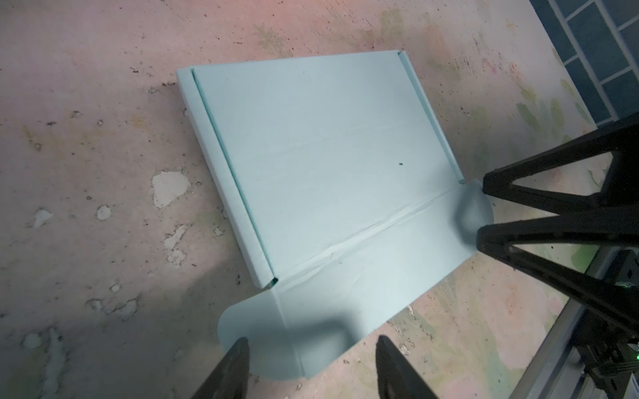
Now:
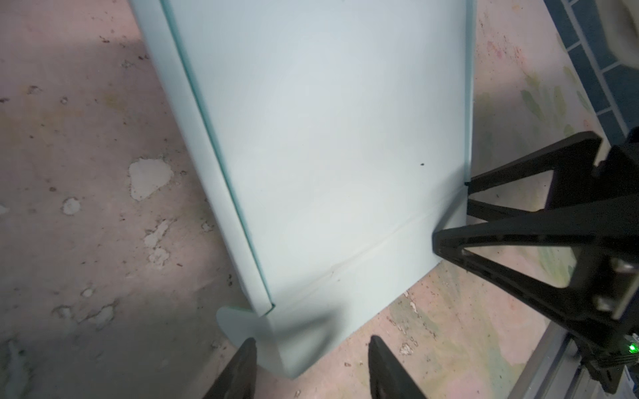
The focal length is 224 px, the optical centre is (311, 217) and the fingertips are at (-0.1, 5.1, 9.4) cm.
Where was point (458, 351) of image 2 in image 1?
[455, 353]
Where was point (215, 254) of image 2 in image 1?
[225, 255]
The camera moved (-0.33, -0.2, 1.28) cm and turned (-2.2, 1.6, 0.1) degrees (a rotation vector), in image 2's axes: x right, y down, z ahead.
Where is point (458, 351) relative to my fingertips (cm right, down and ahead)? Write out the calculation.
Same point in image 1: (455, 353)
Lens distortion: small
With the camera's turn undone = (455, 353) rotated by (2.2, -1.6, -0.1) degrees = (444, 339)
Parallax in x = 444 - 458 = -14 px
Pixels from centre = 444 - 311 = 133 px
Depth = (focal length × move right - pixels from centre × move ahead) / parallax = (224 × (-0.33) - 133 × 1.28) / (-14) = (-73.92 - 170.24) / (-14) = -244.16 / (-14) = 17.4 cm
Right of the camera ≈ 11.5 cm
Down from the camera ≈ 9.7 cm
From the fingertips = (right, down, depth) - fingertips = (11.5, 9.7, 17.4) - (-0.1, 5.1, 9.4) = (11.6, 4.6, 8.0) cm
If I closed now, would that point be between the fingertips? no
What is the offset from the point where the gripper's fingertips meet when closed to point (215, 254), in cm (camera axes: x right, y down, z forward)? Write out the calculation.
Same point in image 1: (225, 255)
Lens distortion: small
With the camera's turn undone = (225, 255) rotated by (2.2, -1.6, -0.1) degrees = (218, 247)
Parallax in y = 247 - 254 = -7 px, too small to triangulate
Estimated depth ≈ 11.9 cm
Right of the camera ≈ -5.1 cm
Down from the camera ≈ 1.8 cm
From the fingertips = (right, down, depth) - fingertips = (-5.1, 1.8, 11.9) - (-0.1, 5.1, 9.4) = (-5.0, -3.3, 2.5) cm
If I closed now, would that point be between the fingertips? no
